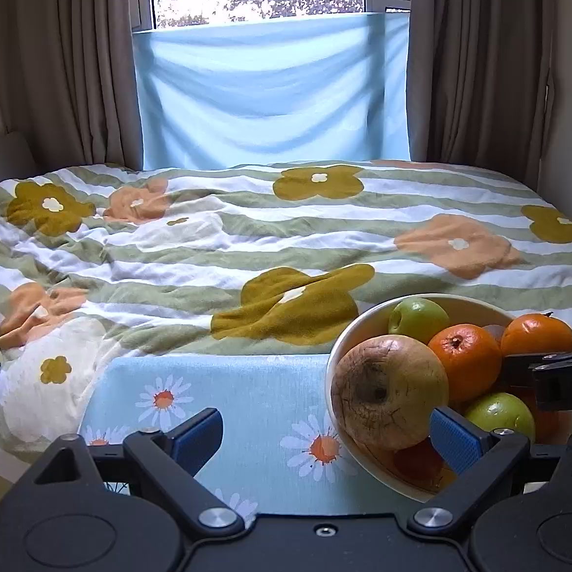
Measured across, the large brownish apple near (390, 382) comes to 0.070 metres.
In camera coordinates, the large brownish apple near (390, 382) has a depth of 0.201 metres.
